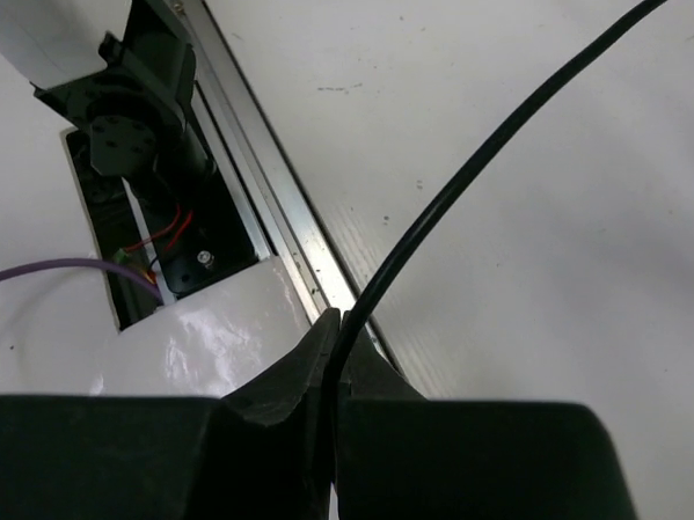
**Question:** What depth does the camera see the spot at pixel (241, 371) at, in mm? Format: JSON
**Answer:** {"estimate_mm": 314}

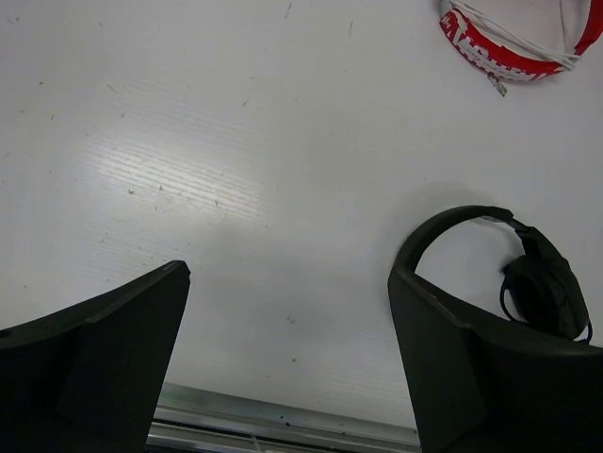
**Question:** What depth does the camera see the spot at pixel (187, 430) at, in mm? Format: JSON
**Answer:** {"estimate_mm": 349}

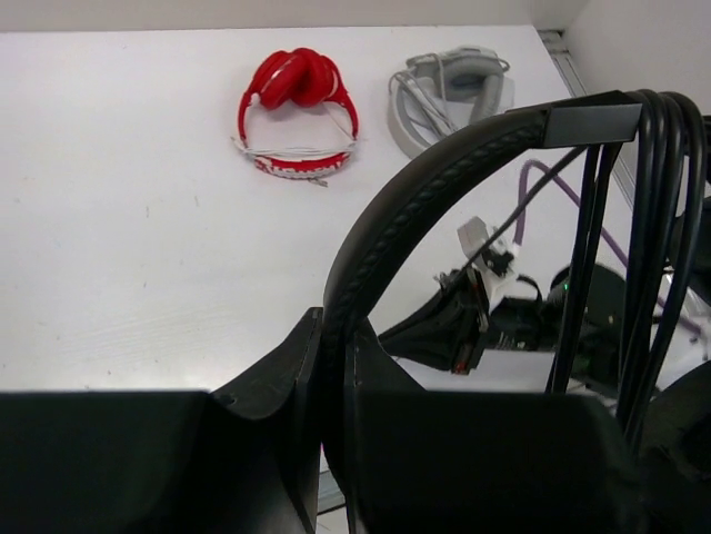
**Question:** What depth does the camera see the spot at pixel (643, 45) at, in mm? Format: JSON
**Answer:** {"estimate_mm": 796}

